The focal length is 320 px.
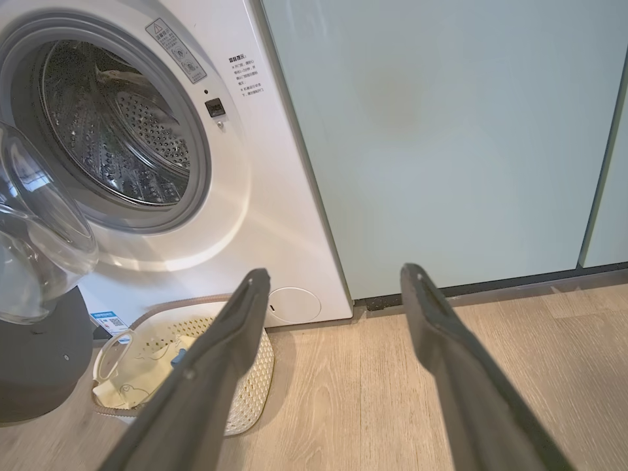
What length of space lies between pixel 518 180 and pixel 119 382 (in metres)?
0.72

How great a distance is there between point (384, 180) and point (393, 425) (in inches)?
15.24

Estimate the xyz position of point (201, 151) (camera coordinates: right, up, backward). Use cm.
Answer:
(-16.7, 12.6, -49.2)

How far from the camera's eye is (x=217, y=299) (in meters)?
0.66

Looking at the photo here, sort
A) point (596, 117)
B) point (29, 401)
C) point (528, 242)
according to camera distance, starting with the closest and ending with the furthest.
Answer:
point (29, 401), point (596, 117), point (528, 242)

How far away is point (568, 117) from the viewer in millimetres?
394

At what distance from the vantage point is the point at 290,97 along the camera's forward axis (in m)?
0.42

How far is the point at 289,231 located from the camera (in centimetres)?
54.5

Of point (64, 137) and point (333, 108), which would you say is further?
point (64, 137)

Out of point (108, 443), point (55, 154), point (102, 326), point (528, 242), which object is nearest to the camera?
point (528, 242)

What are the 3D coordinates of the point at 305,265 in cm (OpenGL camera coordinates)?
(-1.4, -5.5, -58.9)

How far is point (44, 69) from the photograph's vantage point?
0.50 metres

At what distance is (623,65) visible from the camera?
35.3 cm

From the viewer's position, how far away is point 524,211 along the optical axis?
48.2 centimetres

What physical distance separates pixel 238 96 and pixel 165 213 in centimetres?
26.6

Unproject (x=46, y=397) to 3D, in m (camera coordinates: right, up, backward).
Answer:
(-0.280, -0.170, -0.343)

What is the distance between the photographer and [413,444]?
0.47m

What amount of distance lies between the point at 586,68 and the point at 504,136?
119mm

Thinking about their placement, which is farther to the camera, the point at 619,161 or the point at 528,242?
the point at 528,242

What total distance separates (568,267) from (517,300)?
121 mm

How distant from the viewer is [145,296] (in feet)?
2.26

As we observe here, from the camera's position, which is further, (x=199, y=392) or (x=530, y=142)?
(x=530, y=142)

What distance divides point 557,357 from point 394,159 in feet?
1.44
